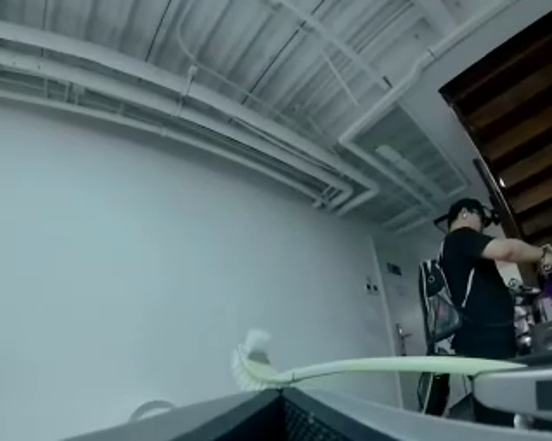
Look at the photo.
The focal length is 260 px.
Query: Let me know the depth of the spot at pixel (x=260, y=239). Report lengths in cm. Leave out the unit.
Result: 181.2
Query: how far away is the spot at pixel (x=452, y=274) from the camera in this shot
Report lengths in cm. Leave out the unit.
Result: 116.9
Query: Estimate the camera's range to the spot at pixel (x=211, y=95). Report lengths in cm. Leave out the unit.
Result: 141.5
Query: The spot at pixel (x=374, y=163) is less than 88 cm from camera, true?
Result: no
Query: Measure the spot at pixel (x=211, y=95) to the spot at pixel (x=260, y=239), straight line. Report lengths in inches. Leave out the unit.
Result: 38.2
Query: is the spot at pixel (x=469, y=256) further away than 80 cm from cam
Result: yes
